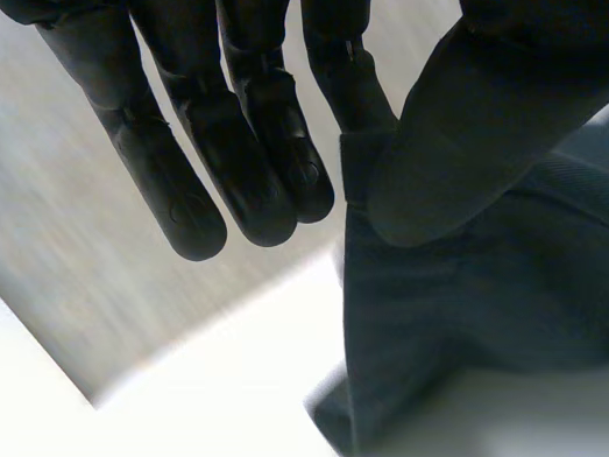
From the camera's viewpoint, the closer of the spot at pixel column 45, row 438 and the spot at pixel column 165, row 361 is the spot at pixel column 45, row 438.
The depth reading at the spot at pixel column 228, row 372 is 69.6 centimeters.
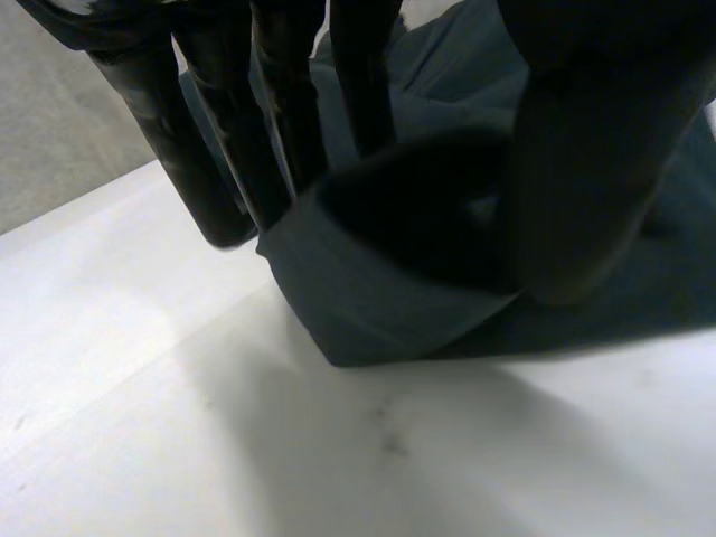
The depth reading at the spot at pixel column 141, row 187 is 60.7 centimeters.
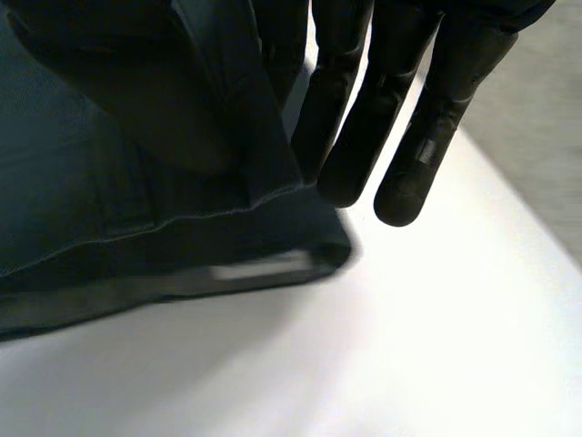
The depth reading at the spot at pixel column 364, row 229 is 46.2 centimeters.
